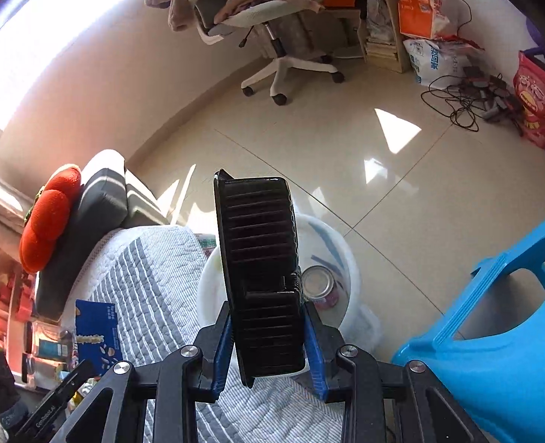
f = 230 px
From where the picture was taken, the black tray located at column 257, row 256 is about 10.7 centimetres away.
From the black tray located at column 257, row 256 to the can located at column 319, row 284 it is 23.8 centimetres.
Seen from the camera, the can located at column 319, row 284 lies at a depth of 32.0 centimetres.
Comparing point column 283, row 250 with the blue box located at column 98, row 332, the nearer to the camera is point column 283, row 250.
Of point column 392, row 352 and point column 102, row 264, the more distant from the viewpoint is point column 102, row 264.
